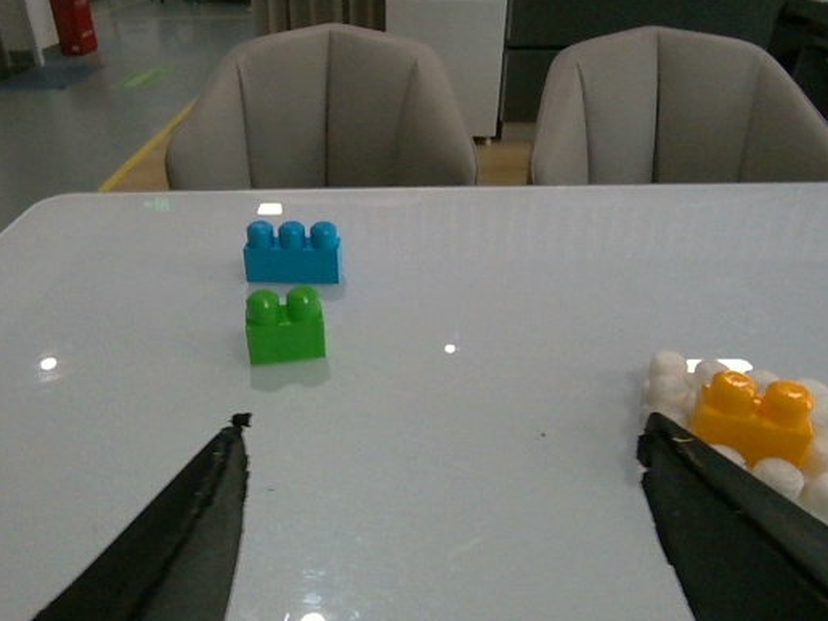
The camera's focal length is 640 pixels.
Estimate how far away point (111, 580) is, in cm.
6.8
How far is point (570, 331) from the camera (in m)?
0.578
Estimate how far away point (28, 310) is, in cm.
63.1
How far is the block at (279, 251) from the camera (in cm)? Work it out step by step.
Physical size ≈ 9.5 cm
Edge pixels: (244, 251), (340, 253)
Apparent size = √((340 − 244)² + (253 − 251)²) = 96 px
Depth = focal length × physical size ÷ apparent size = 640 × 9.5 ÷ 96 = 63.3 cm
